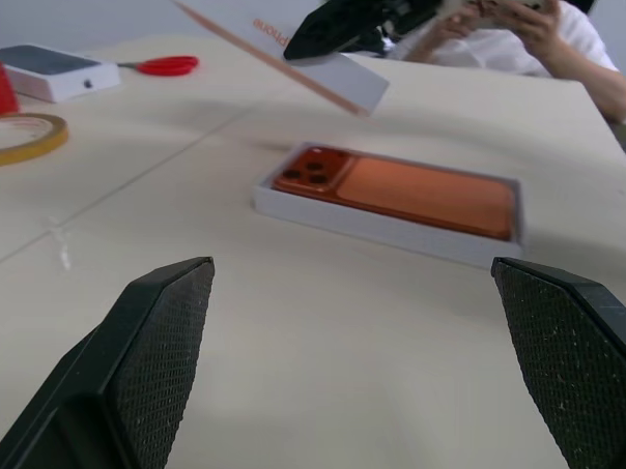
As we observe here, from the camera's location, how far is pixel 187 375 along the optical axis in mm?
83

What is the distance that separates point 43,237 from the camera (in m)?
0.25

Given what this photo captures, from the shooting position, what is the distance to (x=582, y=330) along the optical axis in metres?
0.07

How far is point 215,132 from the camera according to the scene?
397 millimetres

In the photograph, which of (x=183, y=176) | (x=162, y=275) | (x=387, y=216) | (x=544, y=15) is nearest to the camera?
(x=162, y=275)

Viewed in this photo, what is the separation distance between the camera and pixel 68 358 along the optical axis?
6.1 cm

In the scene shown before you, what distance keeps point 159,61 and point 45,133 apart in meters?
0.27

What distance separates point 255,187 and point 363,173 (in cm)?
7.7

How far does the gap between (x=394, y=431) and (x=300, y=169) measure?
0.608 ft

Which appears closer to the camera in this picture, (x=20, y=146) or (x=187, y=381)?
(x=187, y=381)

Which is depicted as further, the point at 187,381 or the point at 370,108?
the point at 370,108

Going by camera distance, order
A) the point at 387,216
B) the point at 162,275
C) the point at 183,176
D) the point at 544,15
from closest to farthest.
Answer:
the point at 162,275, the point at 387,216, the point at 183,176, the point at 544,15

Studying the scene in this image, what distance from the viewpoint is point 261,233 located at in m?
0.26

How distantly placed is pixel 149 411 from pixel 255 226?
0.679 ft

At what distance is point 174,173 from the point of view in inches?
12.77

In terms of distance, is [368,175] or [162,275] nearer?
[162,275]

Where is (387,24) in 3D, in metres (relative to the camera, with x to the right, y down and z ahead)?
(0.048, -0.137, 0.266)

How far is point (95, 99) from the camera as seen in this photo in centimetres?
47.1

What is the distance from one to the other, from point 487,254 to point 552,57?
0.73 metres

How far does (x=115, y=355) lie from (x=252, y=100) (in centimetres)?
45.5

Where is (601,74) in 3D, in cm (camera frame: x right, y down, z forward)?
(57.1, -31.9, 80.0)

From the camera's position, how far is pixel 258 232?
264 millimetres

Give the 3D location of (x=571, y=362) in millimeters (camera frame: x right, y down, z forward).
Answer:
(46, 23, 71)
